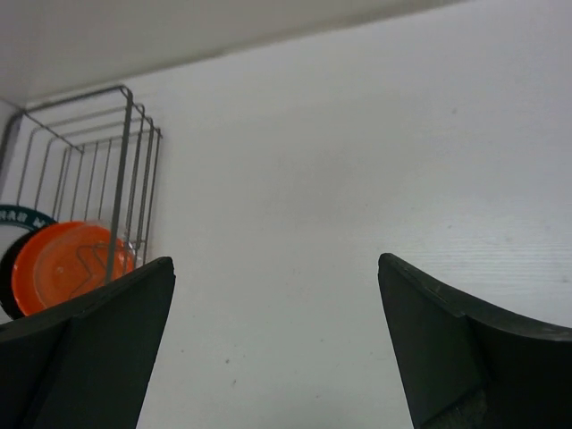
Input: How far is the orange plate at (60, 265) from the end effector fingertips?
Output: Close to 16.8 in.
